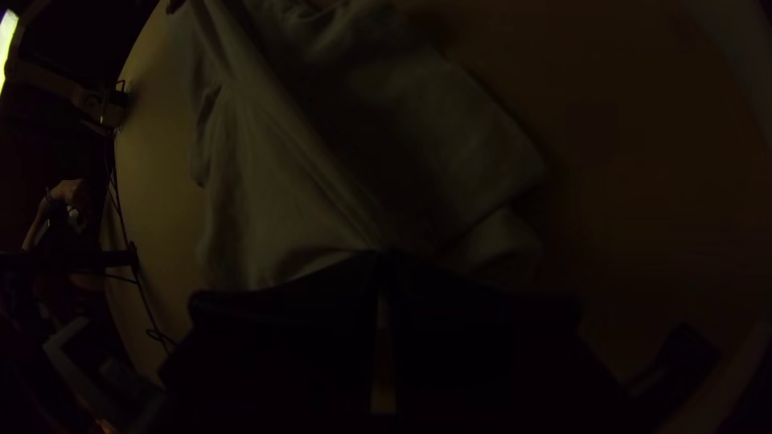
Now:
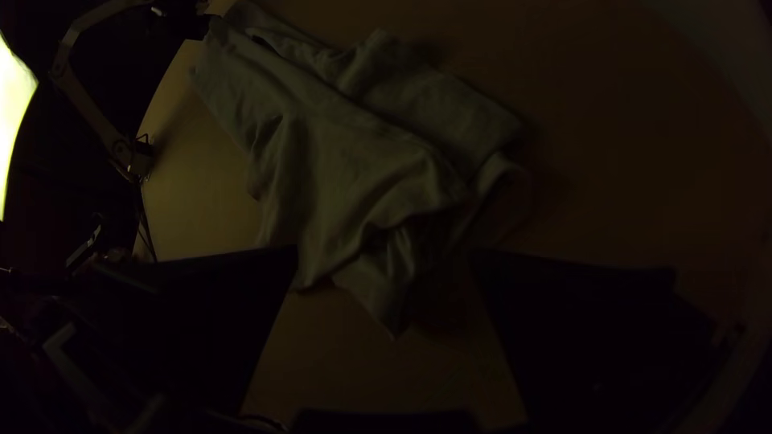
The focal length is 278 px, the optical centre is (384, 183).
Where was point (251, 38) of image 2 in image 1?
out of view
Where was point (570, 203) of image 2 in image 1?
[577, 282]
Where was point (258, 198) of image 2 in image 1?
[202, 185]
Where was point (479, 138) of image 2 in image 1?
[484, 179]
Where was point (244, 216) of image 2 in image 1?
[194, 199]
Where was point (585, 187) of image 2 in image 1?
[600, 265]
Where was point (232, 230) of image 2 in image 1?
[182, 210]
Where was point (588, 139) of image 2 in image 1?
[623, 203]
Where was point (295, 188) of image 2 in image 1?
[237, 189]
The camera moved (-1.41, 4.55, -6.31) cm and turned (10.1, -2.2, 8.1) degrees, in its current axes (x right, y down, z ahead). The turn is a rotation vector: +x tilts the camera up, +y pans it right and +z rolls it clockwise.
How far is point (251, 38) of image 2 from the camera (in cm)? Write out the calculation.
Match in image 1: out of view, so can't triangulate
Depth ≈ 33.3 cm
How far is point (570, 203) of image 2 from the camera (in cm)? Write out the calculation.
Match in image 1: (577, 282)
Lens distortion: too large to triangulate
Depth ≈ 17.1 cm
